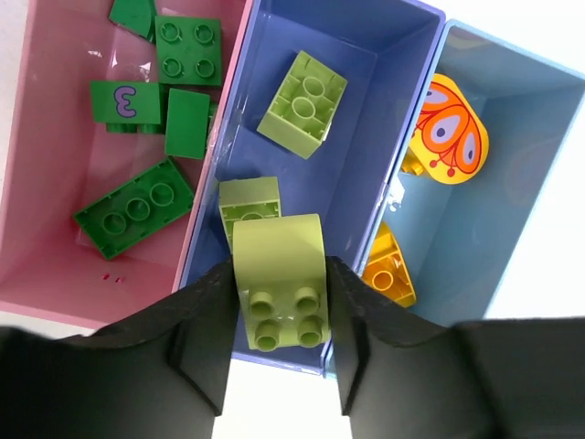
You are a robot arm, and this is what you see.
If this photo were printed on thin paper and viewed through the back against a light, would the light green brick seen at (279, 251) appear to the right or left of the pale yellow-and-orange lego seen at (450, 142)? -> Right.
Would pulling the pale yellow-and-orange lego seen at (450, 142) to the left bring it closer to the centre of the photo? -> Yes.
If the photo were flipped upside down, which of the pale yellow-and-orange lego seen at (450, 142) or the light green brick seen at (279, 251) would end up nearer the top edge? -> The light green brick.
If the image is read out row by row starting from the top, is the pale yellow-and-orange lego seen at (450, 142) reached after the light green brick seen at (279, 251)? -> No.
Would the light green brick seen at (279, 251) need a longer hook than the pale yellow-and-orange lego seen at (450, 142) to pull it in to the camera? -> No.
